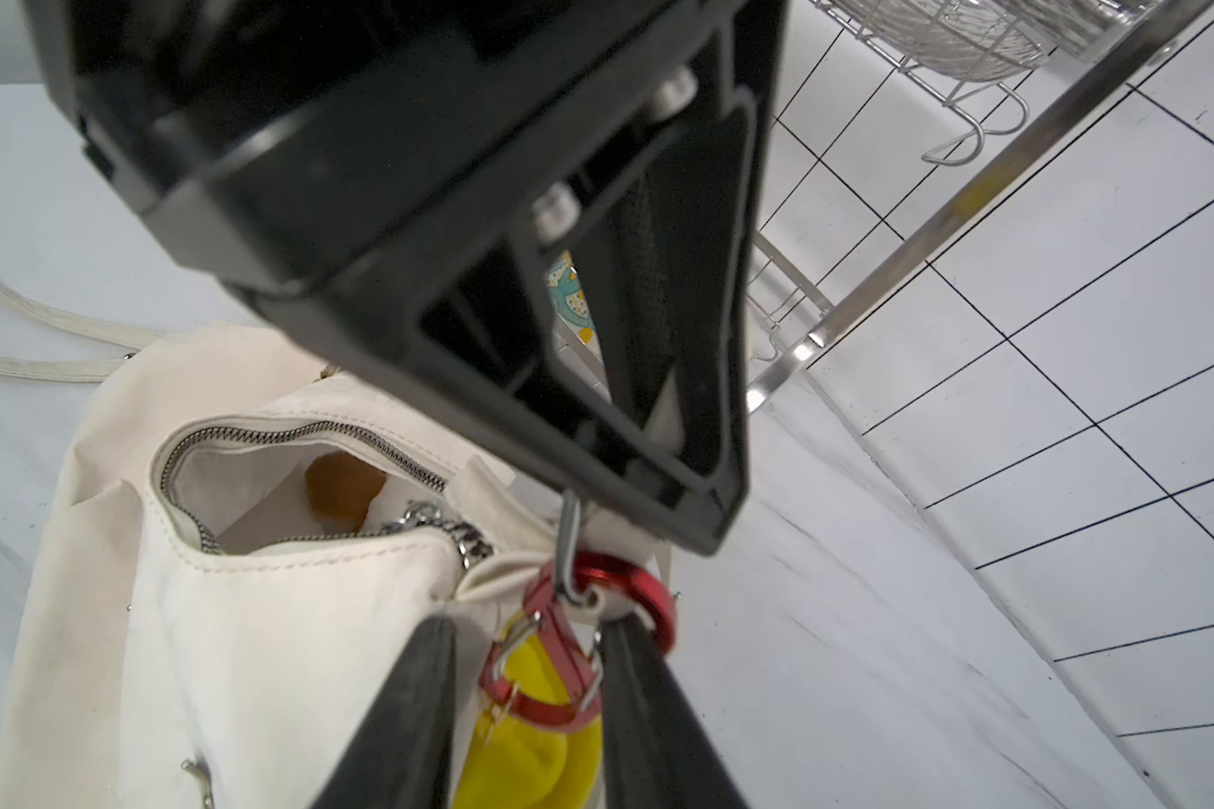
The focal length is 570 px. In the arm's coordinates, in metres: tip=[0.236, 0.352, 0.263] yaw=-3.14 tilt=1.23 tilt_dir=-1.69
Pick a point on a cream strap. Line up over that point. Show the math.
Cream strap: at (113, 331)
Spot straight below the gripper: (355, 797)
Gap right in the image ≈ -0.198 m
Gap up in the image ≈ 0.208 m
Image right, in the arm's axes = (cos(yaw), sin(yaw)) = (cos(-3.14), sin(-3.14)) = (-1.000, -0.002)
Image up, in the arm's axes = (-sin(yaw), cos(yaw)) = (0.002, -1.000)
Move = gap right * image right + gap up * image up = -0.198 * (-1.000, -0.002) + 0.208 * (0.002, -1.000) = (0.198, -0.208) m
Goal = tip + move = (0.236, 0.352) + (0.198, -0.208) = (0.434, 0.144) m
Length of the move = sqrt(0.198^2 + (-0.208)^2) = 0.287 m
Lined up already (within 0.02 m)? 0.287 >= 0.02, so no
